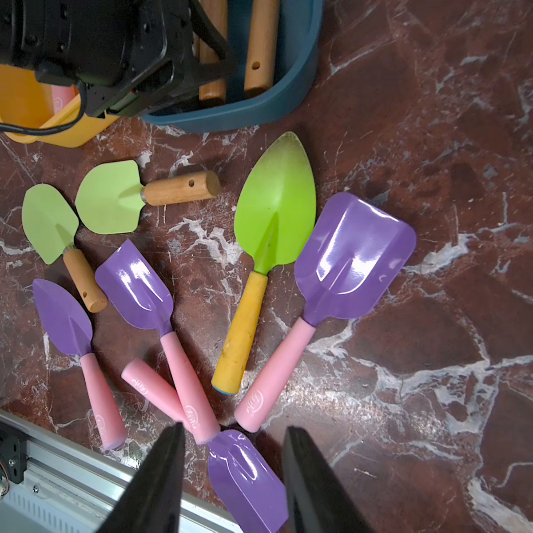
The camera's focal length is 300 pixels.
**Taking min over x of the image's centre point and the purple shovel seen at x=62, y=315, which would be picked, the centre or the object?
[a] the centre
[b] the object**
b

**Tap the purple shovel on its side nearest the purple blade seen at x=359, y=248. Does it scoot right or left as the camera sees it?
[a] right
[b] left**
b

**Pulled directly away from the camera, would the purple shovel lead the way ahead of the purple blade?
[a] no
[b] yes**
b

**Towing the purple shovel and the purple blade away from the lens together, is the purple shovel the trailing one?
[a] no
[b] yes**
a

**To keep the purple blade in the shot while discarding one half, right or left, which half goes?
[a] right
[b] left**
b

